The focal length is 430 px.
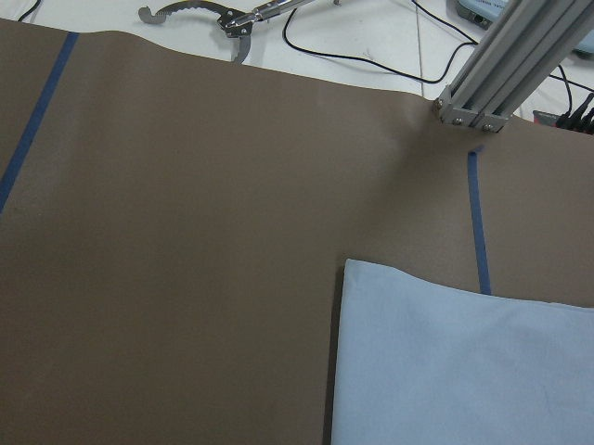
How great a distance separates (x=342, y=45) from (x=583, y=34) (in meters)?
0.342

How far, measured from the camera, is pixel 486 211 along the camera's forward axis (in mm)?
407

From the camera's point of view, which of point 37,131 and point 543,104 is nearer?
point 37,131

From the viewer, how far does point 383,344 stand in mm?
332

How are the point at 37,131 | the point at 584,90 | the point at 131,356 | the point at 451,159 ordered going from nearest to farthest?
the point at 131,356 → the point at 37,131 → the point at 451,159 → the point at 584,90

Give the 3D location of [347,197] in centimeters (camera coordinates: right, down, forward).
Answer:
(4.5, -2.5, 38.6)

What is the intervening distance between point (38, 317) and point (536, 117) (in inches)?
25.49

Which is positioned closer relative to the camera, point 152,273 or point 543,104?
point 152,273

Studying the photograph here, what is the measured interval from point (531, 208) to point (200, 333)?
1.078 feet

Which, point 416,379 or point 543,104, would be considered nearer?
point 416,379

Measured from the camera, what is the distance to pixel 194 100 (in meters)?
0.401

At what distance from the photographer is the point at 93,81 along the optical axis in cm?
39.0

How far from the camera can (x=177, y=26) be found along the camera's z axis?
0.577 metres

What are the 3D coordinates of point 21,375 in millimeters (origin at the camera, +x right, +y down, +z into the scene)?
(-180, 99, 281)

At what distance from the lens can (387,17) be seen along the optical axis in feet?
2.184

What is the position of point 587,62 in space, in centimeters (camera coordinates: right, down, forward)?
(47.1, -26.5, 69.8)

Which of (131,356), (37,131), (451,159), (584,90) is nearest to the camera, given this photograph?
(131,356)

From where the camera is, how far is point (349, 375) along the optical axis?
317 millimetres

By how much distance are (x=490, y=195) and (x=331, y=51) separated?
0.324m

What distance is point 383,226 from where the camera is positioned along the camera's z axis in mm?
380

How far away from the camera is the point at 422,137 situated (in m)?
0.432

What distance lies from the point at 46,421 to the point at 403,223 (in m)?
0.304

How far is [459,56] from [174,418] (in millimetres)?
629
